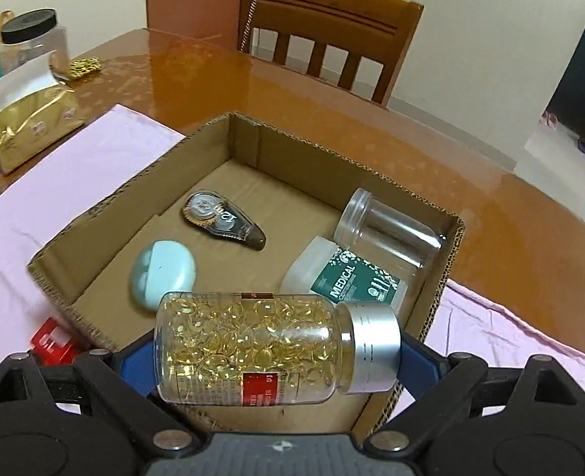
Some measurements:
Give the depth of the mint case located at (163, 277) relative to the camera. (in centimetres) 26.3 centimetres
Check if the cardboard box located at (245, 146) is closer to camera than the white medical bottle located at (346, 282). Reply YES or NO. NO
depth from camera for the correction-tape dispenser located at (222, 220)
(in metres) 0.321 metres
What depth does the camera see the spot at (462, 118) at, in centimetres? 183.8 centimetres
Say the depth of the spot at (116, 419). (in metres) 0.061 metres
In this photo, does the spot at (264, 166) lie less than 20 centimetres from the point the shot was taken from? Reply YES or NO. NO
